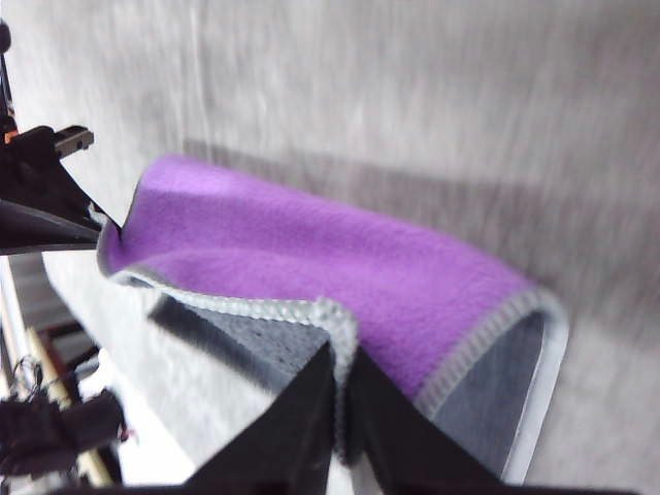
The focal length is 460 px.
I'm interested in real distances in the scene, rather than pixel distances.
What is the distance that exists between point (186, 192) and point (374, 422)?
210 millimetres

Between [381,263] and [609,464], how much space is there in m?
0.09

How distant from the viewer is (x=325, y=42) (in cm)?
18.4

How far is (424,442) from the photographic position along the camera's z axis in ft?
0.25

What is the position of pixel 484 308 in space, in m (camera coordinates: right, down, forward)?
(0.039, 0.017, 0.126)

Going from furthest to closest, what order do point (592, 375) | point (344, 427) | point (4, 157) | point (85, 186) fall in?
point (85, 186) > point (4, 157) > point (592, 375) > point (344, 427)

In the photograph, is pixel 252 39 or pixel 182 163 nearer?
pixel 252 39

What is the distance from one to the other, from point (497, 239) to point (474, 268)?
1.2 centimetres

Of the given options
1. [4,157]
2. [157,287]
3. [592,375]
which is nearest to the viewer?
[592,375]

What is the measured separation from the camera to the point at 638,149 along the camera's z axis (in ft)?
0.36

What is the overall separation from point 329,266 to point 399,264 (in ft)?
0.10

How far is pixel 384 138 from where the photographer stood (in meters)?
0.17

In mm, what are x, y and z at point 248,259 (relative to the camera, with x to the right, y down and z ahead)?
(-39, 6, 198)

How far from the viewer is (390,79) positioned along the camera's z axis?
163mm

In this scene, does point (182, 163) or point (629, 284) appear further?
point (182, 163)

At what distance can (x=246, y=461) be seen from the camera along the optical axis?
72 mm

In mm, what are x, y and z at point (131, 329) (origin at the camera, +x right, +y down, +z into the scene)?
(-214, 86, 484)

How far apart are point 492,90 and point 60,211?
253 millimetres

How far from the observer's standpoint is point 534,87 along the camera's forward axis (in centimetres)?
12.6

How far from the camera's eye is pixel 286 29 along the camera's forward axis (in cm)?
20.1

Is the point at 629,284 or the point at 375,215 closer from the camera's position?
the point at 629,284

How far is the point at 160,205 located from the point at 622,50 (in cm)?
23.7

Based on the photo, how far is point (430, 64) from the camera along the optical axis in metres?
0.15
